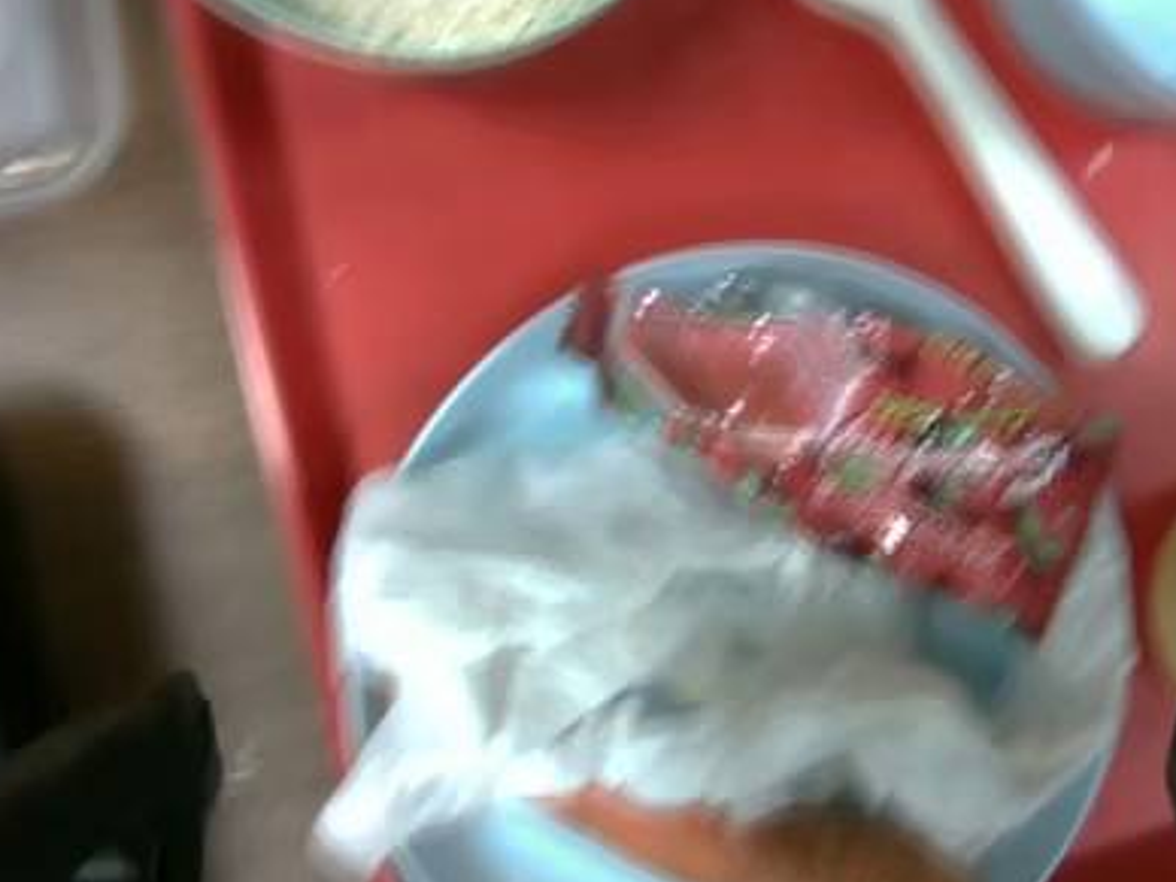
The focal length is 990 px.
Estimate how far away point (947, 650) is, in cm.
23.7
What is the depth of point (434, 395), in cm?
23.3
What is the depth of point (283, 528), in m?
0.229
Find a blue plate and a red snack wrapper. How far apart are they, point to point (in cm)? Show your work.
Blue plate: at (507, 868), depth: about 22.9 cm
Red snack wrapper: at (865, 422), depth: about 23.3 cm
Difference in the image plane: about 13.4 cm
Depth difference = 23.3 - 22.9 = 0.4 cm
Distance = sqrt(difference in the image plane^2 + depth difference^2) = sqrt(13.4^2 + 0.4^2) = 13.4 cm
